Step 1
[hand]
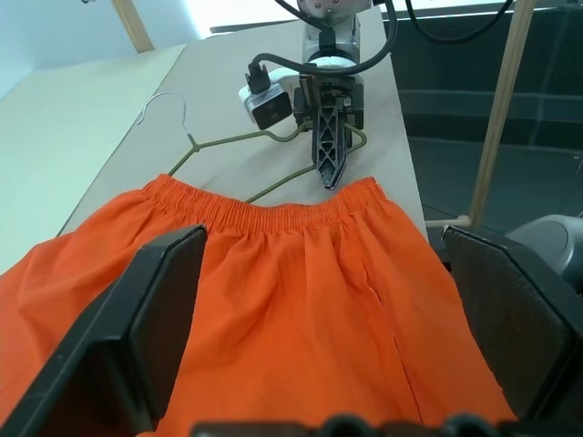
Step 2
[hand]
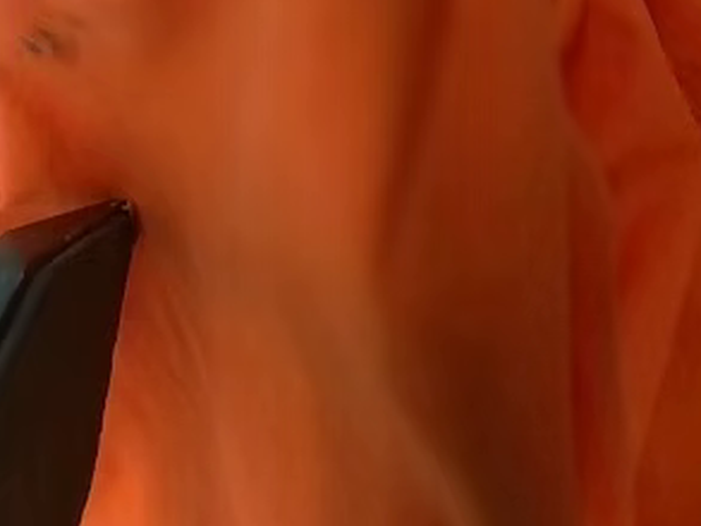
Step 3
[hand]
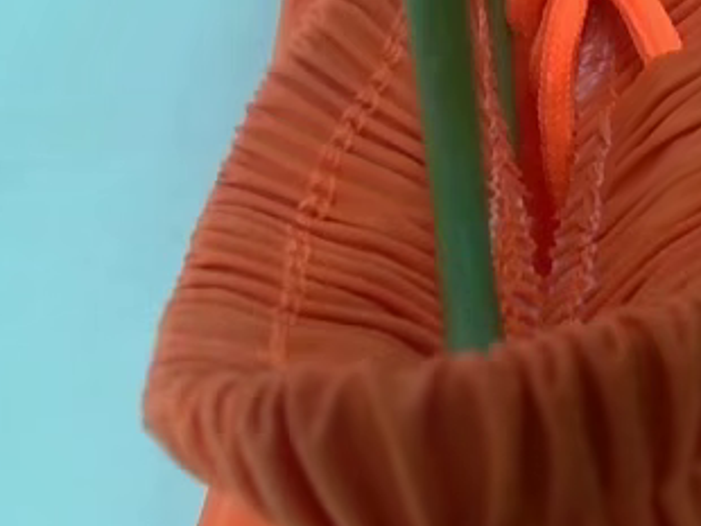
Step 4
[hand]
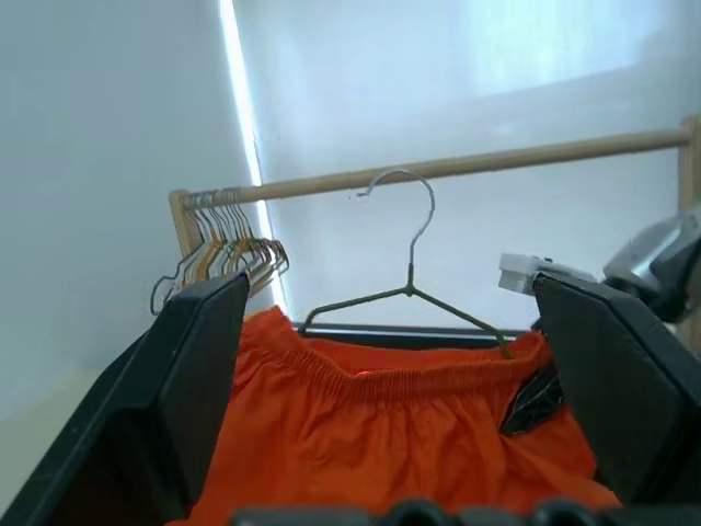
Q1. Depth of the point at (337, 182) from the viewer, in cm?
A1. Estimated at 71.7cm.

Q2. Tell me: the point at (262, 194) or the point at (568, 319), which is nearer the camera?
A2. the point at (568, 319)

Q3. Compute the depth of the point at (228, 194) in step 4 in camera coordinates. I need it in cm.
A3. The camera is 75.2cm from the point at (228, 194) in step 4.

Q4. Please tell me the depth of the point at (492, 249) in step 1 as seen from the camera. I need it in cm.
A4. About 8.1cm from the camera.

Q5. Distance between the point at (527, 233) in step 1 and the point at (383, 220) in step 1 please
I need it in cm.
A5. Around 22.9cm.

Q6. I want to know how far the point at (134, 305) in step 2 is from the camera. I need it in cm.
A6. Close to 10.3cm.

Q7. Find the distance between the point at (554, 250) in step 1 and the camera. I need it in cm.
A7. About 36.6cm from the camera.

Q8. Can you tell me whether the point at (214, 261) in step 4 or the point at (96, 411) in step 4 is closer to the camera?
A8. The point at (96, 411) in step 4 is the nearer one.

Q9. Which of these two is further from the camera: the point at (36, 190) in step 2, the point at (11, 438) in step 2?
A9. It would be the point at (36, 190) in step 2.

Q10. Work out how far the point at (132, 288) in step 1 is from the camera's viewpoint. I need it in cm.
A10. It's roughly 6.8cm from the lens.

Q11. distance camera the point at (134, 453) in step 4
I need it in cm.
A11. The depth is 6.3cm.

